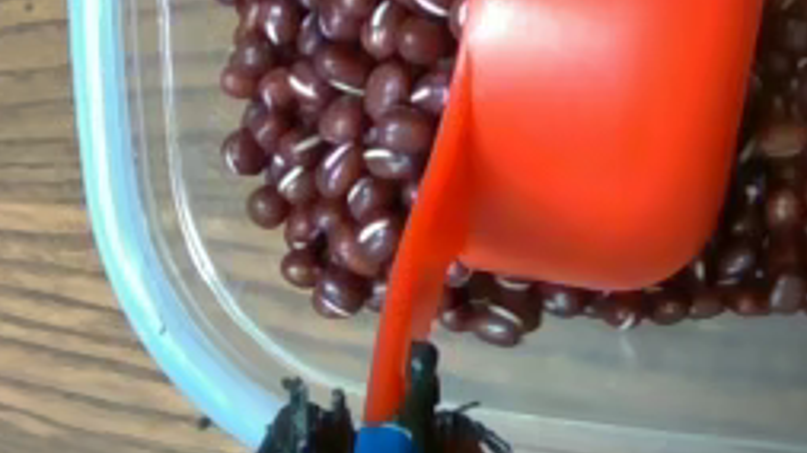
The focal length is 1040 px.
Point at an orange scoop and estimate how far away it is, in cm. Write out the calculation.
Position in the image: (585, 148)
Opposite edges: (449, 94), (730, 170)
Size in the image = √((730 - 449)² + (170 - 94)²) = 291 px
True size ≈ 3.2 cm
Distance from the camera = focal length × true size / size in the image = 1040 × 3.2 / 291 = 11.4 cm
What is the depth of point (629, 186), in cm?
10.8
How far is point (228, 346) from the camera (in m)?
0.13
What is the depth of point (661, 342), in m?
0.18
